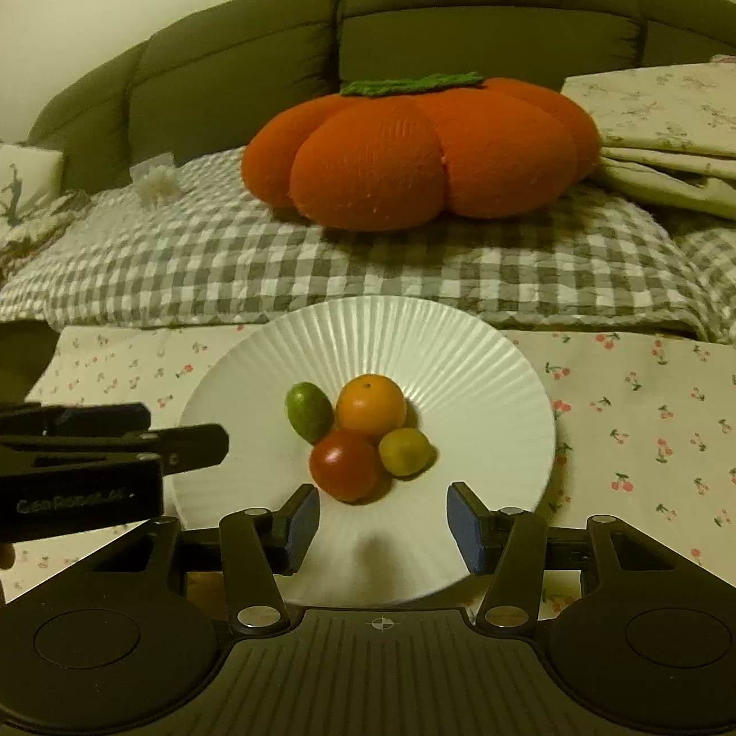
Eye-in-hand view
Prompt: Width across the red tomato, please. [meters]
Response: 0.038

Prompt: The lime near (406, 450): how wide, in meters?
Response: 0.027

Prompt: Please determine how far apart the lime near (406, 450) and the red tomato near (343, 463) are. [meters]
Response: 0.034

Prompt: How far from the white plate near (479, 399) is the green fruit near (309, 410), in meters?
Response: 0.100

